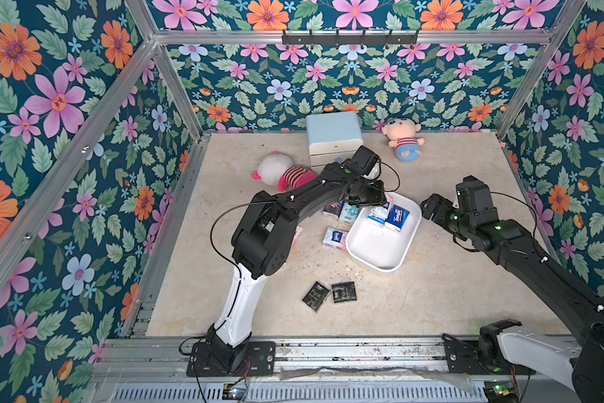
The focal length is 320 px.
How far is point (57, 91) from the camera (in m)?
0.65
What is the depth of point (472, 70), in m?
1.06
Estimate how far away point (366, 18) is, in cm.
92.5
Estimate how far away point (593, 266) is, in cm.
84.8
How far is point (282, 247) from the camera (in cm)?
55.1
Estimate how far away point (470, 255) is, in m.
0.93
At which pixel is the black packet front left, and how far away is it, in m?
(317, 293), 0.830 m
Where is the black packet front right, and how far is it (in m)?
(342, 292), 0.833 m
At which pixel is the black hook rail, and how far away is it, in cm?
(311, 40), 93.9 cm
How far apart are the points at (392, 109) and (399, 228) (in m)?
0.47
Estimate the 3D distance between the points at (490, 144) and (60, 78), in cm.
128.4
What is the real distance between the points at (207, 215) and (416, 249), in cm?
65.4
